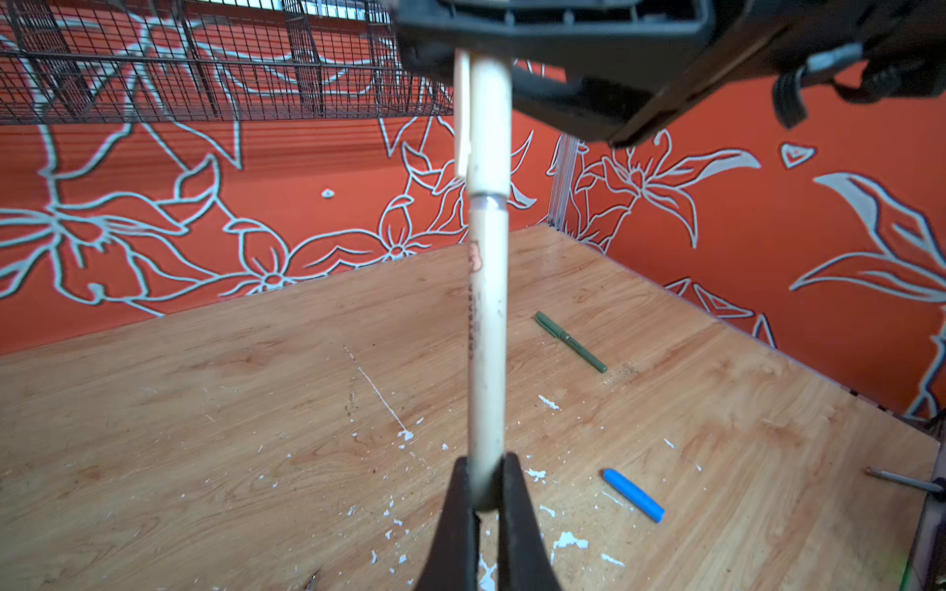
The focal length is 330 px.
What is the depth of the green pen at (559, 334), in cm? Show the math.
Real span ≈ 13.4 cm
Edges: (535, 314), (605, 371)
Apparent span = √((605 - 535)² + (371 - 314)²) = 90 px
Distance = focal length × real span / apparent span = 330 × 13.4 / 90 = 49.1 cm
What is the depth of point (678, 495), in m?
0.33
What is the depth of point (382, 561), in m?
0.28
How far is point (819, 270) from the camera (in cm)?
52.3
